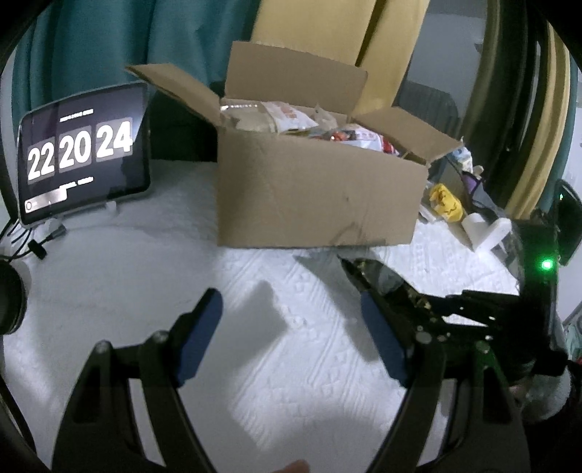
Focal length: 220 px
pixel (x=337, y=182) camera depth:
0.215 m
distance from camera to pixel (x=251, y=392):
0.135 m
Distance (pixel (x=337, y=182), pixel (x=430, y=341)):
0.177 m
farther from viewpoint pixel (x=340, y=77) vs pixel (x=430, y=341):
Pixel (x=340, y=77)
